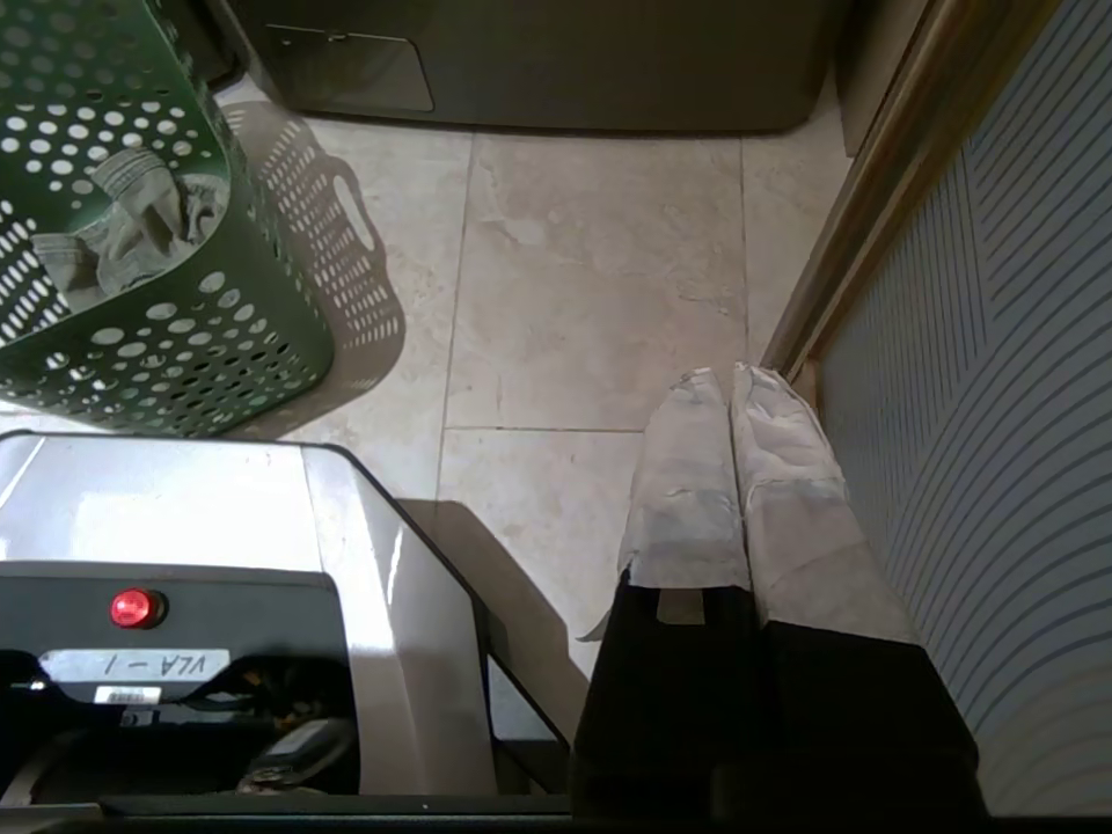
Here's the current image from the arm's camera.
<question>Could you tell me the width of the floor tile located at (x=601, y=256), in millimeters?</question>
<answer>321 millimeters</answer>
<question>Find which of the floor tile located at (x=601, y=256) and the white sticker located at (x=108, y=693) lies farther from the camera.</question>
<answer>the floor tile</answer>
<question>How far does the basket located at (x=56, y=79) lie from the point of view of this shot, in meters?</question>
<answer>0.707 meters</answer>
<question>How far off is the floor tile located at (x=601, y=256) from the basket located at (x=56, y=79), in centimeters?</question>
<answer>55.1 centimeters</answer>
